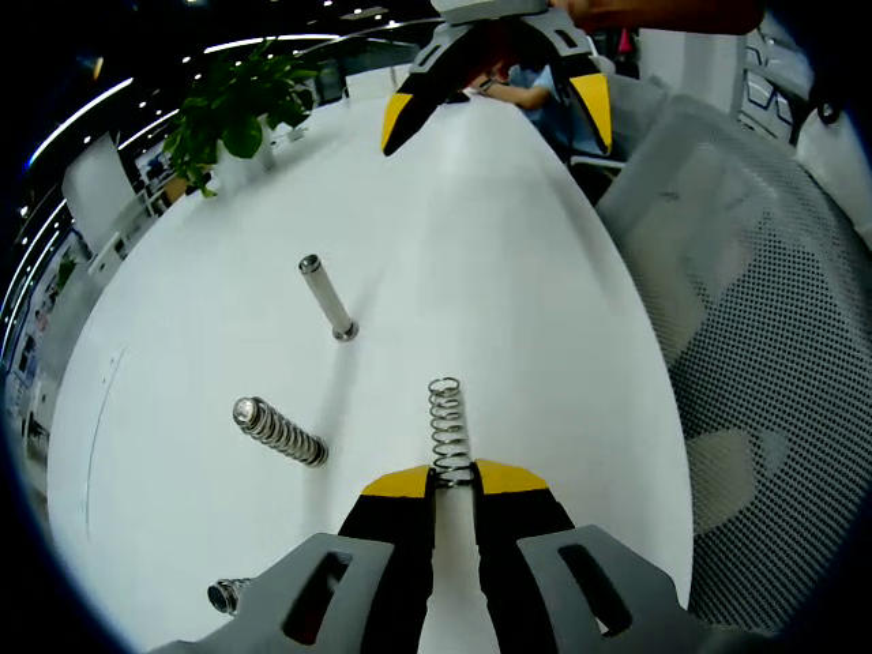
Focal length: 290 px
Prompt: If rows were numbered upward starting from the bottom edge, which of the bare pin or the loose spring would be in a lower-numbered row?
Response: The loose spring

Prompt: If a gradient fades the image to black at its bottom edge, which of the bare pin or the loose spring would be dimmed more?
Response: The loose spring

